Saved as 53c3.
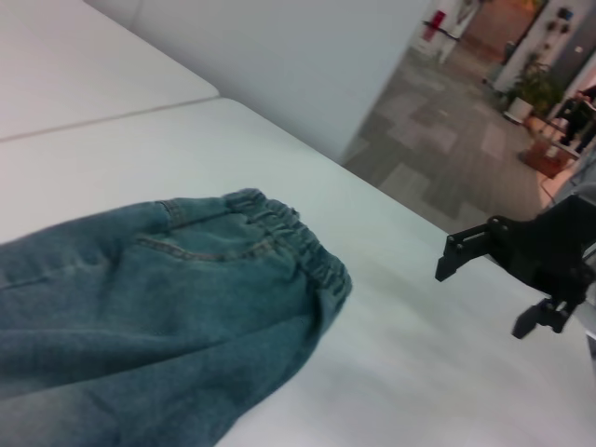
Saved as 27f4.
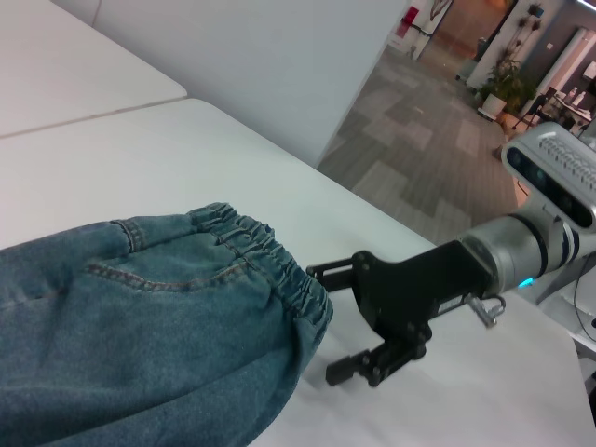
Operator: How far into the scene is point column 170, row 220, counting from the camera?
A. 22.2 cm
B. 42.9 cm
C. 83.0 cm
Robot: B
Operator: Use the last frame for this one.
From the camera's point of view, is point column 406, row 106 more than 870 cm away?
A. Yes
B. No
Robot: B
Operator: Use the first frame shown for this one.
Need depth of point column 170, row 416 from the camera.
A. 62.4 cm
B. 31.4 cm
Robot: B
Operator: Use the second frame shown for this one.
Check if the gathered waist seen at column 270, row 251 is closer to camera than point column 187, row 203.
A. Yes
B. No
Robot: A
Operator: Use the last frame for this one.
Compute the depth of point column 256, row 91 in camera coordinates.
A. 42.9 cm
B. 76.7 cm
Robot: B
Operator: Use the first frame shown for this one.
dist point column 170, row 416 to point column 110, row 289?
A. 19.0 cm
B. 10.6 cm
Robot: B
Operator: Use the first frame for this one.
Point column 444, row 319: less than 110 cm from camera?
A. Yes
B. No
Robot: A
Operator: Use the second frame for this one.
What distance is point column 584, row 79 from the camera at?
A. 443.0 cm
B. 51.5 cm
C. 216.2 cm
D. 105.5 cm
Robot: A
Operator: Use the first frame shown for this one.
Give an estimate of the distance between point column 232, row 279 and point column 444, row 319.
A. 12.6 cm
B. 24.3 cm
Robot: B
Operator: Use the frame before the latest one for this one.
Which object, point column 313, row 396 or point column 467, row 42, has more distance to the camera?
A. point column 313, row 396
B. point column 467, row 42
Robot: B
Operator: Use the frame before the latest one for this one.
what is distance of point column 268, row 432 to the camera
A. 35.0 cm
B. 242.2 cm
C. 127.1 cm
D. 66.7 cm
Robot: A
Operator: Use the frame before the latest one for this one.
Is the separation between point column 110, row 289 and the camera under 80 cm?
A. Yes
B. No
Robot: A
